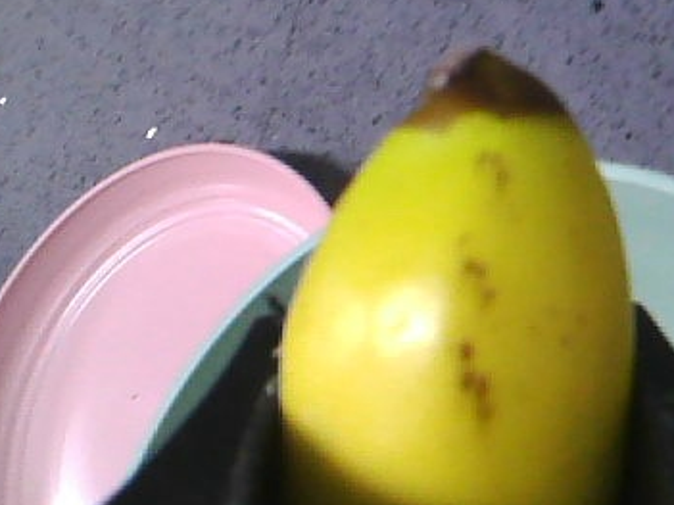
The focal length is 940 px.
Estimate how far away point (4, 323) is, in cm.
38.9
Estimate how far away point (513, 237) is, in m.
0.085
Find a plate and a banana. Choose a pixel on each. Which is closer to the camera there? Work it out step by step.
Plate: pixel (102, 315), depth ≈ 39.0 cm
Banana: pixel (456, 352), depth ≈ 8.0 cm
Depths: 8.0 < 39.0
Closer: banana
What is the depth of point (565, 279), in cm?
8.4
